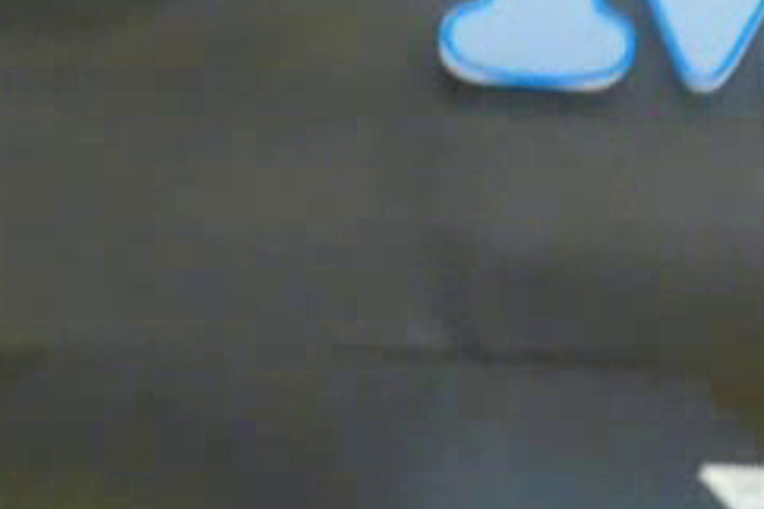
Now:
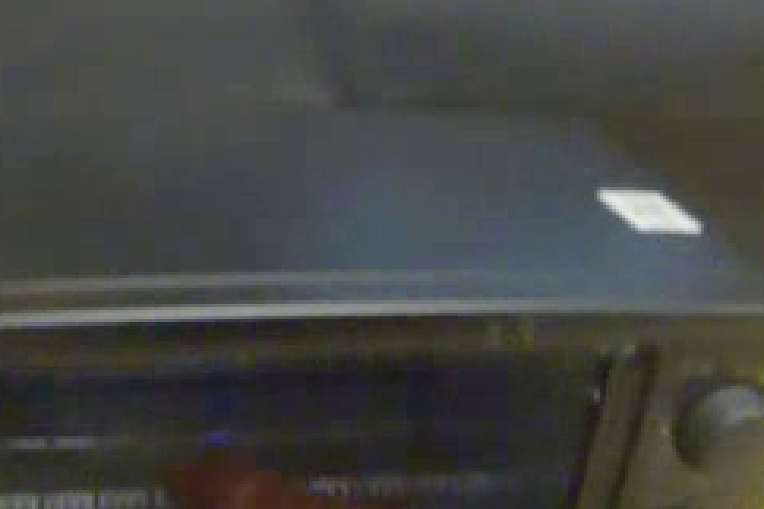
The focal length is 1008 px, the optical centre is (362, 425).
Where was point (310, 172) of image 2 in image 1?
[418, 424]
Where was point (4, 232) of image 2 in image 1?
[105, 470]
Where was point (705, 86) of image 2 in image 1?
out of view
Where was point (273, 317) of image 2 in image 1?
out of view
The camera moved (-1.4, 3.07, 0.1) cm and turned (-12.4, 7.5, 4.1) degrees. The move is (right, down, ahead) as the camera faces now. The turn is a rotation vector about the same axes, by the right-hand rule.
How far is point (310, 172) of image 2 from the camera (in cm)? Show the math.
Match in image 1: (418, 424)
Lens distortion: too large to triangulate
Depth ≈ 42.8 cm
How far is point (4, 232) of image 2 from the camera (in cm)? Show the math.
Match in image 1: (105, 470)
Lens distortion: too large to triangulate
Depth ≈ 35.9 cm
